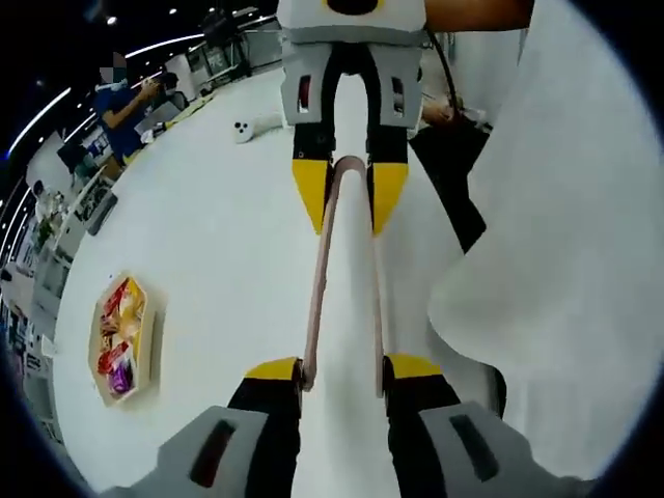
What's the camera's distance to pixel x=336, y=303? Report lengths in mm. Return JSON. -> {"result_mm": 198}
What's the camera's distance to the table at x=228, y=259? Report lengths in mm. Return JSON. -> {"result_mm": 239}
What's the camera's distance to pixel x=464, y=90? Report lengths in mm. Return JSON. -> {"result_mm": 836}
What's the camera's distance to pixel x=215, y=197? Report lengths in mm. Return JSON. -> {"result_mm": 312}
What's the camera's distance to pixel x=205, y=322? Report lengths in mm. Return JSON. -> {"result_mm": 199}
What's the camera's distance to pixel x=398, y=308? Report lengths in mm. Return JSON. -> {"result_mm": 188}
